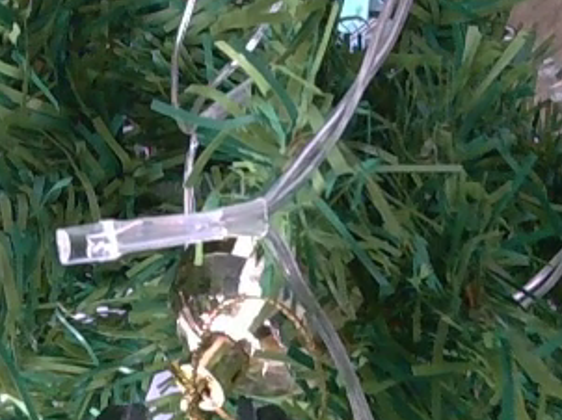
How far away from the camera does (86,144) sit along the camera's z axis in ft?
0.516

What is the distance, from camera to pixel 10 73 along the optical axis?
0.138 metres

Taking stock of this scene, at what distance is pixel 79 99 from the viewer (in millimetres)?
156

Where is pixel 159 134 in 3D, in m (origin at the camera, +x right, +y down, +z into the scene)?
(-0.030, -0.018, 0.175)

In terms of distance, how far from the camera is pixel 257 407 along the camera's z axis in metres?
0.090

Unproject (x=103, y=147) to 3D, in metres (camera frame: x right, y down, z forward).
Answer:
(-0.041, -0.014, 0.162)

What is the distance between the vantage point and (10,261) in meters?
0.111

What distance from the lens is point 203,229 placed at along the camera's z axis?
0.088 m

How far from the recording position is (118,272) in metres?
0.182

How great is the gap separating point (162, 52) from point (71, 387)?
0.273 feet

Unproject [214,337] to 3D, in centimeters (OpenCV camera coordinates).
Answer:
(-1.2, 2.3, 13.4)

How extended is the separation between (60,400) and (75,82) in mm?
77

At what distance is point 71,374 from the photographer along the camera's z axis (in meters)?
0.173

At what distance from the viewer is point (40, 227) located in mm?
127
